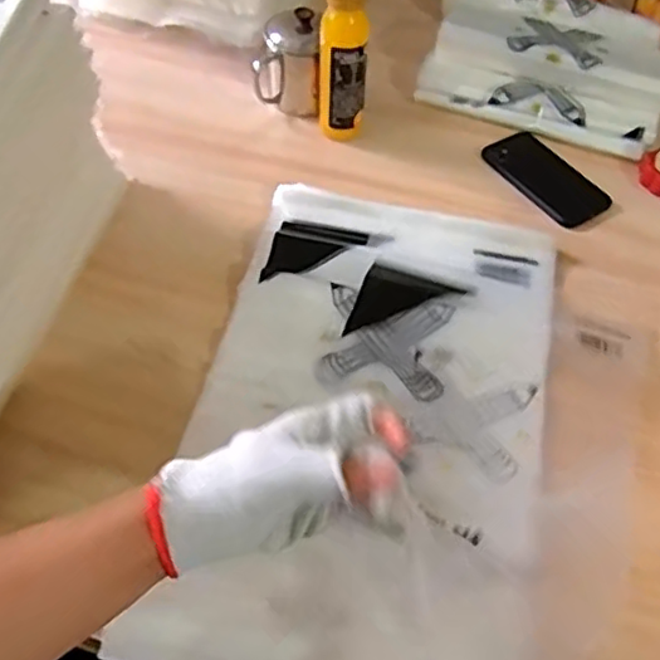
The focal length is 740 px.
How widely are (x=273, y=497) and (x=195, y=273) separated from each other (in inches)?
14.57

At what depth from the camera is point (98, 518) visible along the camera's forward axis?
377 millimetres

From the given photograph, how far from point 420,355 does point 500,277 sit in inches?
4.99

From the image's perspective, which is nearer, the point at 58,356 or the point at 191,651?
the point at 191,651

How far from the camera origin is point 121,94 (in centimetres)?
86.7

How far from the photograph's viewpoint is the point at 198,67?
91.9cm

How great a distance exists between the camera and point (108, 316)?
26.81 inches

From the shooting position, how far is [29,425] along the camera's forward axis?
61.3cm

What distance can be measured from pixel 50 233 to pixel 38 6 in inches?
7.12

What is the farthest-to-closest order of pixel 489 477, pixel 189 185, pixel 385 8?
pixel 385 8
pixel 189 185
pixel 489 477

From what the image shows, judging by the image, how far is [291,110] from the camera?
2.882ft

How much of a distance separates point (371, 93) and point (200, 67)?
0.22 meters

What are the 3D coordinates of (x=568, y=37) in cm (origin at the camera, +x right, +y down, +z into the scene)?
(28.6, -35.1, 85.5)

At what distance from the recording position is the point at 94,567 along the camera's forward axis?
1.221ft

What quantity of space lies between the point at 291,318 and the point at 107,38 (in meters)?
0.49

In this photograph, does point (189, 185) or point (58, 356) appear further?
point (189, 185)

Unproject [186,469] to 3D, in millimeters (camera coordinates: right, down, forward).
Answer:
(-76, 74, 398)

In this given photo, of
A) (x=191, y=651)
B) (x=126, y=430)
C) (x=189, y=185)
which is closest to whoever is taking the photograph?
(x=191, y=651)

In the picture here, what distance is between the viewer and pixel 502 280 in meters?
0.70

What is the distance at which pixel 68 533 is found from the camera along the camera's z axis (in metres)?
0.37

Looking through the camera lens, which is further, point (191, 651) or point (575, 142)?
point (575, 142)

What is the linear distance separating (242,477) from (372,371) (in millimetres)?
266

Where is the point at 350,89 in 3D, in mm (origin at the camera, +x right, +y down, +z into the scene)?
(22, -261, 792)
